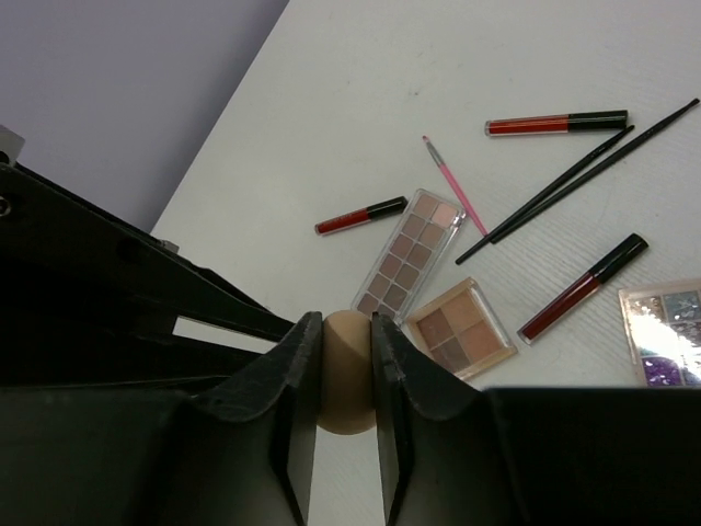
Can you tell how far point <459, 199> is from the camera?
[A] 566 mm
[B] 374 mm
Answer:
B
From where this photo was taken, how far away is the counter @ <548, 56>?
[A] 703 mm
[B] 357 mm
Answer:
B
From where this photo was taken, how far away is point <394, 309>?
[A] 587 mm
[B] 384 mm
Answer:
B
